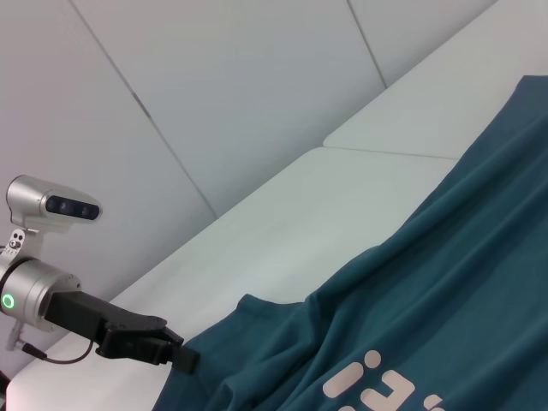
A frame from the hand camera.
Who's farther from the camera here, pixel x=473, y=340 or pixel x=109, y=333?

As for pixel x=473, y=340 and pixel x=109, y=333, the farther away is pixel x=109, y=333.

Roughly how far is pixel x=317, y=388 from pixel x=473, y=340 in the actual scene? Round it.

The 3D distance between pixel x=317, y=388 and pixel x=473, y=340 comes to 12 centimeters.

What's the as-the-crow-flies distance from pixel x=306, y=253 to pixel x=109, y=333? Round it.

A straight line from pixel x=306, y=253 to pixel x=109, y=333 would be 24 centimeters long.

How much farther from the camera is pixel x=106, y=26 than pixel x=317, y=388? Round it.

The difference in camera distance, pixel x=106, y=26 minus pixel x=317, y=388, is 36 centimeters.

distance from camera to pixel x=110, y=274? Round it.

Measured from the camera, pixel x=110, y=274 is 84 centimeters away.

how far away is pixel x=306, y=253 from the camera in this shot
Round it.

Along the camera's viewing axis, pixel x=306, y=253 is 60 centimeters out.

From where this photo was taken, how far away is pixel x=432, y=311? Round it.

In this image, the depth of pixel x=432, y=311 is roughly 42 centimeters.

